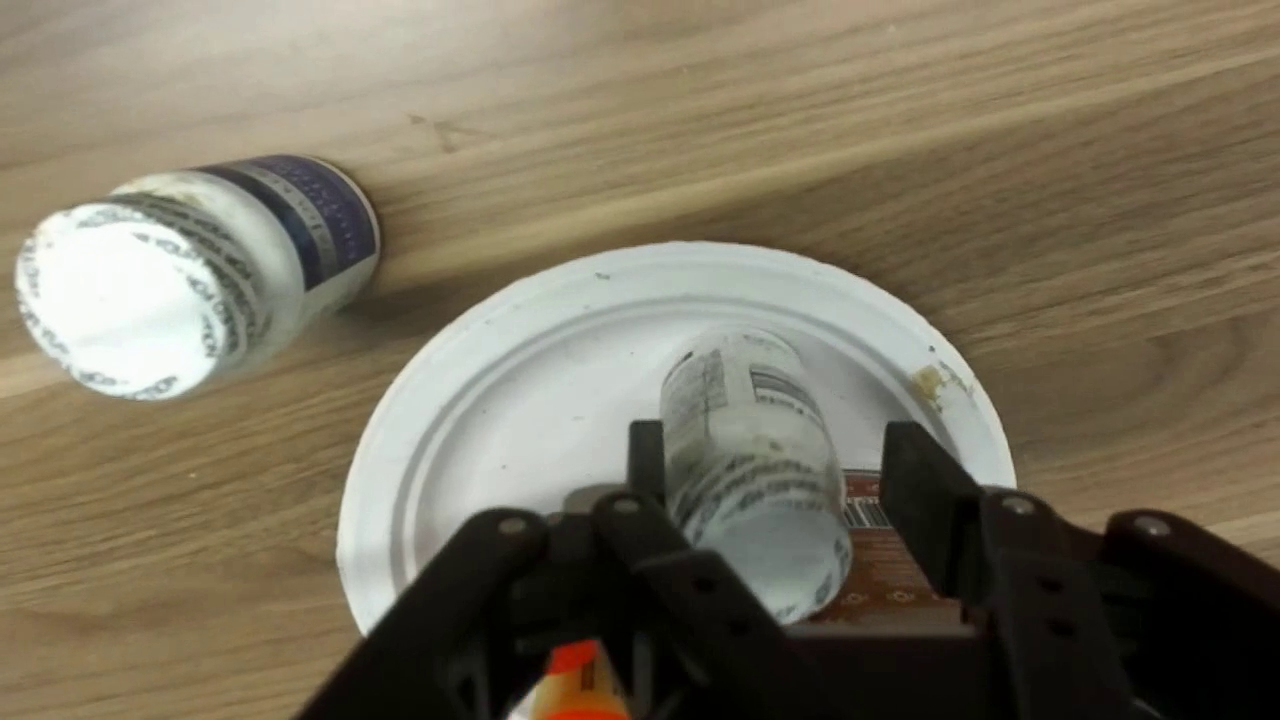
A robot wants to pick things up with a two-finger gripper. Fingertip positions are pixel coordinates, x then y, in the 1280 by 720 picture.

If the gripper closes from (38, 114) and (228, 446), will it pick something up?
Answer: Yes

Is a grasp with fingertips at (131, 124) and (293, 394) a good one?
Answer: Yes

